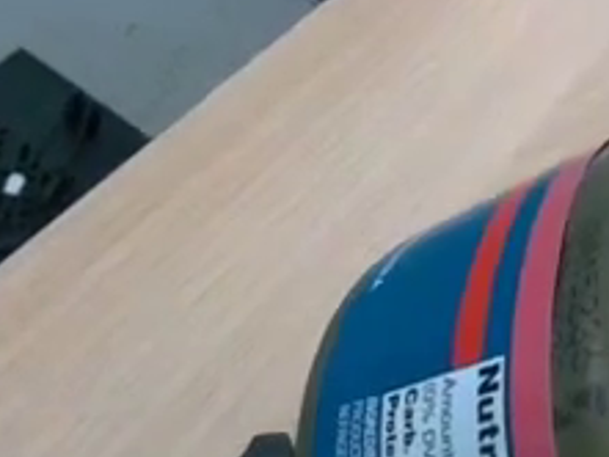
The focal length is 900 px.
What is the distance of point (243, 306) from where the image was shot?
0.699 feet

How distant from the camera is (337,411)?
10.0 centimetres

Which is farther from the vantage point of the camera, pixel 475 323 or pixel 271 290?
pixel 271 290

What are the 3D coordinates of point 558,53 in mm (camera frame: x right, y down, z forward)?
(79, -55, 276)

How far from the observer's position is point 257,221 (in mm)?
225

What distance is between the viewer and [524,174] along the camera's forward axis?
251 millimetres

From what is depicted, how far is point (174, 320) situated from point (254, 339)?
0.018 metres

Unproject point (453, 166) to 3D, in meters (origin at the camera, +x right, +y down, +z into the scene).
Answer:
(0.041, -0.017, 0.246)

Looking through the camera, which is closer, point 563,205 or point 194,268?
point 563,205

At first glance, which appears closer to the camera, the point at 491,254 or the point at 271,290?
the point at 491,254

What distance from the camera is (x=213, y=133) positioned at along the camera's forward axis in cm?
23.3

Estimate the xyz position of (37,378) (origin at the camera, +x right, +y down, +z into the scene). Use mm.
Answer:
(-54, 32, 196)

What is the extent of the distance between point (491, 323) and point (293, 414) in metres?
0.121

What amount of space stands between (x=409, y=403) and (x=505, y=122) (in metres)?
0.180

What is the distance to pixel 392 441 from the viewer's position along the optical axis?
91 millimetres

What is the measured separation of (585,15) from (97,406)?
0.641ft

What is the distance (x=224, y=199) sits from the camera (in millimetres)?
226

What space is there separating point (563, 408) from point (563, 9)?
0.770ft

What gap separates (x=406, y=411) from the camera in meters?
0.091

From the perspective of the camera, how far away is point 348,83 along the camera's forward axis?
25.1cm
